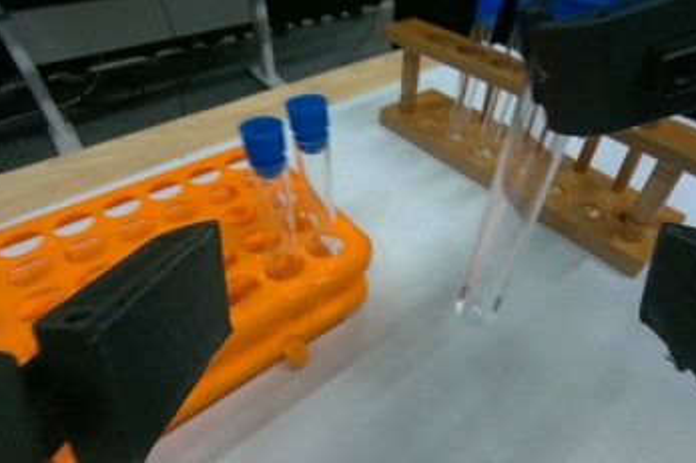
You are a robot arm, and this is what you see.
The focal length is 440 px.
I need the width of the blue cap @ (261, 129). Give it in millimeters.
13 millimeters.

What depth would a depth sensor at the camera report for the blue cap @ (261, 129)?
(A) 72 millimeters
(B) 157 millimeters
(B)

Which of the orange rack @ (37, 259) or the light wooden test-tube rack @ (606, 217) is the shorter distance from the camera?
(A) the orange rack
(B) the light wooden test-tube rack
(A)

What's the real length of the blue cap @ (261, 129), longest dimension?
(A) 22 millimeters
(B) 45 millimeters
(A)

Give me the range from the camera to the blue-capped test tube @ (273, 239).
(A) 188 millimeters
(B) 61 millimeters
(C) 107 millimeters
(A)

